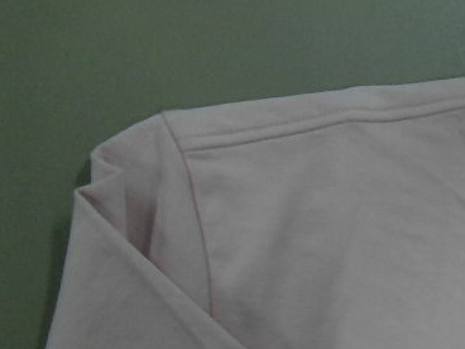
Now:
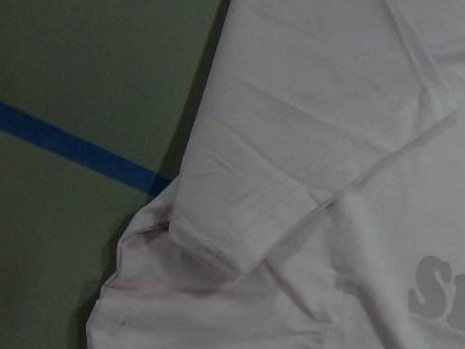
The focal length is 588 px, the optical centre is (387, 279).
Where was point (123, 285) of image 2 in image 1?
out of view
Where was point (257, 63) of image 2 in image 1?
out of view
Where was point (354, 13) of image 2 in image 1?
out of view
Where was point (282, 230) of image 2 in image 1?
out of view
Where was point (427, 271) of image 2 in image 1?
out of view
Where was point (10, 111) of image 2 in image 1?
out of view
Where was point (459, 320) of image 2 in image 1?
out of view
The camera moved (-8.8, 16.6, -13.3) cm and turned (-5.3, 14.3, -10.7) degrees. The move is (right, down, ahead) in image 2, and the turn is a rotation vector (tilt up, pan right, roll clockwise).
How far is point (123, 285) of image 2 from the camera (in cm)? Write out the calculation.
In image 1: out of view, so can't triangulate
Depth by eye: about 24.1 cm
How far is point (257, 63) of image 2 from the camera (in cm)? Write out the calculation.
In image 1: out of view, so can't triangulate
Depth by eye: about 27.7 cm
